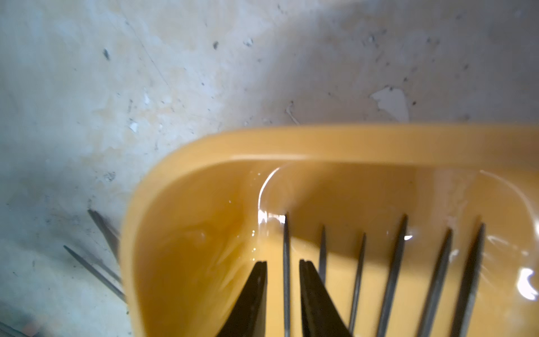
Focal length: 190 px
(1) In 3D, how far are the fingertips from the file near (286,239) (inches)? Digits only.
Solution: 0.8
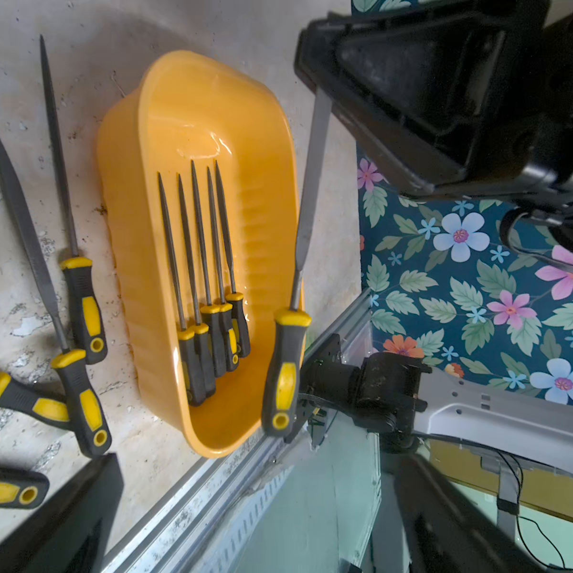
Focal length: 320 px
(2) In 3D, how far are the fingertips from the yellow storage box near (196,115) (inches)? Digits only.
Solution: 10.0
